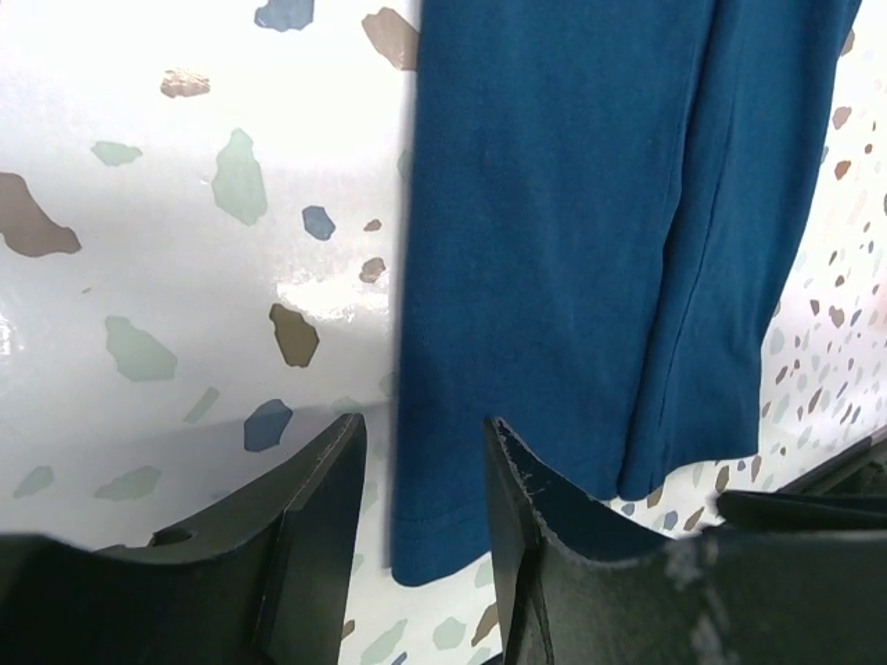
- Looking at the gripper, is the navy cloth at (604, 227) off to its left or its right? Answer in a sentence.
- Compared with the jaws, the navy cloth at (604, 227) is off to the right.
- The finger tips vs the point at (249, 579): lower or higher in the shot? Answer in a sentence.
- The finger tips are higher in the shot.
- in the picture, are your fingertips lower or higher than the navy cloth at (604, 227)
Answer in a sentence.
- In the picture, the fingertips appear lower than the navy cloth at (604, 227).
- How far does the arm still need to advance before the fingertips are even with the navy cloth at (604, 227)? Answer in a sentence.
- Ignoring sideways offset, the navy cloth at (604, 227) is ahead of the fingertips along the gripper's axis by 80 millimeters.
